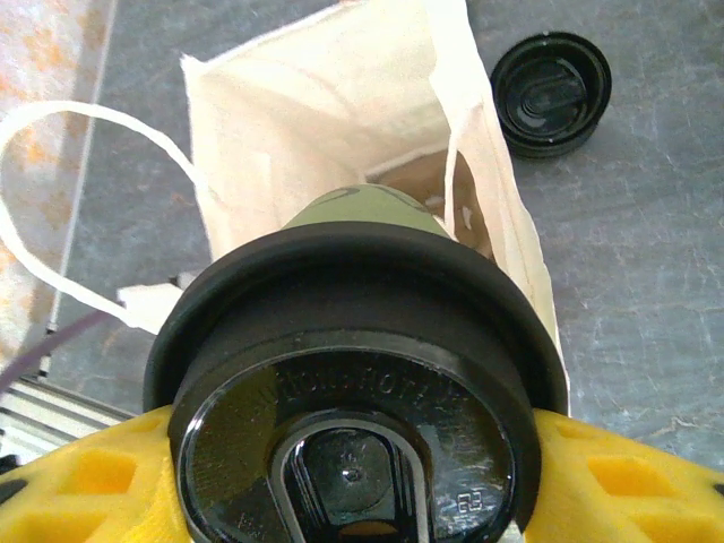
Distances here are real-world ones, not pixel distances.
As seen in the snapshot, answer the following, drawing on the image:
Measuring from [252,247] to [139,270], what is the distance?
54.3 centimetres

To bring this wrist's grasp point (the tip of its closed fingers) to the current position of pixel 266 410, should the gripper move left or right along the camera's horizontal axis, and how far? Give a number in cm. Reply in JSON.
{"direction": "left", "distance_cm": 1.7}

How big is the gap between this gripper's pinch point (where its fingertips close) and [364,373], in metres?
0.03

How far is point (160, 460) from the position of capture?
0.228 feet

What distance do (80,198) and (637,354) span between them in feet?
2.25

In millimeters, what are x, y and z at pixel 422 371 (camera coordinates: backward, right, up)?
(-72, 9, -17)

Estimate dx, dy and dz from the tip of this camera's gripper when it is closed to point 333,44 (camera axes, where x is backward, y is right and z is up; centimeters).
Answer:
(-13.2, -1.7, 14.9)

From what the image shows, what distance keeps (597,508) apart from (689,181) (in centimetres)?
38.7

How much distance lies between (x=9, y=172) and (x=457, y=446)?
742mm

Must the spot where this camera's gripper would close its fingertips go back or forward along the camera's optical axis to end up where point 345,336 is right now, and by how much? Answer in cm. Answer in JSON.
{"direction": "back", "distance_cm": 2.5}

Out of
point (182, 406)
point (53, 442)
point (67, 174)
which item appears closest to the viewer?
point (182, 406)

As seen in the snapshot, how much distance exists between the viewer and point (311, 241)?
0.263ft

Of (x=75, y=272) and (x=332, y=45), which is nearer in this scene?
(x=332, y=45)

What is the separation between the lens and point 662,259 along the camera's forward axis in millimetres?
357

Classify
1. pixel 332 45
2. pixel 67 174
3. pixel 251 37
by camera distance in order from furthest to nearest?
1. pixel 67 174
2. pixel 251 37
3. pixel 332 45

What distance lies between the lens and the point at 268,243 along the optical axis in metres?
0.08

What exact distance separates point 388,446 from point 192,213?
1.681 feet

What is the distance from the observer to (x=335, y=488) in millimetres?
82

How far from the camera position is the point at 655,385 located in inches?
13.80

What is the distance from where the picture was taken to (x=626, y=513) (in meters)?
0.06

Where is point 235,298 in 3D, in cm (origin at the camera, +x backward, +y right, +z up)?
(-8.5, -2.5, -0.6)

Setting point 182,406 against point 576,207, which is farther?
point 576,207

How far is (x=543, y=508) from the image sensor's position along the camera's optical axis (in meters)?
0.08

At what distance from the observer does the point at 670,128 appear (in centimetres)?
36.3

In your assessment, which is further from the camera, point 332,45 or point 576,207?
point 576,207

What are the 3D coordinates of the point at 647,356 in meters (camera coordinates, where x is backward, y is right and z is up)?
(-0.354, 0.227, -0.072)
